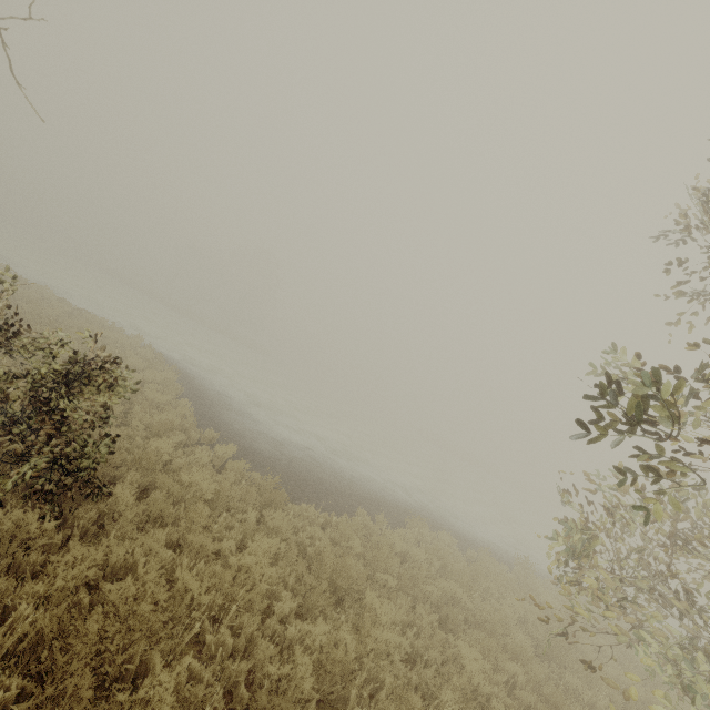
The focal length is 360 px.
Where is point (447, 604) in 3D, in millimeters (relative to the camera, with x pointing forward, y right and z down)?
(8109, 2116, 5689)

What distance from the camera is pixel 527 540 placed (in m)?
21.3

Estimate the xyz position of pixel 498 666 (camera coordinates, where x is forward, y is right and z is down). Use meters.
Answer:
(6.45, 2.61, 5.65)

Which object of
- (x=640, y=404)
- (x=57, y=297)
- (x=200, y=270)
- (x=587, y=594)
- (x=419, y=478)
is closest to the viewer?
(x=640, y=404)

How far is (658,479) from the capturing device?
3.25 m

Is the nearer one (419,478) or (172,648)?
(172,648)

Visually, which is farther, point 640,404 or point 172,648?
point 172,648

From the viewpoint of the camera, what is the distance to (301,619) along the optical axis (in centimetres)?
558

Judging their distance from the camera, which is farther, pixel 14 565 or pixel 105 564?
pixel 105 564

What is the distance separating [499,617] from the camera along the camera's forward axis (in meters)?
7.88

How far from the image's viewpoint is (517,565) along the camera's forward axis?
43.8ft

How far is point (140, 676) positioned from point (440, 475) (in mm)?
29039

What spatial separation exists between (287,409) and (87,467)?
18.3 metres

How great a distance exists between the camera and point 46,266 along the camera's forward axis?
30109mm

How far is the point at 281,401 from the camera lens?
25.0 metres

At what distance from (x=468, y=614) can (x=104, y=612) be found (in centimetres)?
719

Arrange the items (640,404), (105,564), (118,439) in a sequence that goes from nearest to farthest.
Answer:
(640,404) < (105,564) < (118,439)

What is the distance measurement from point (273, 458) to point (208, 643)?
7.98m
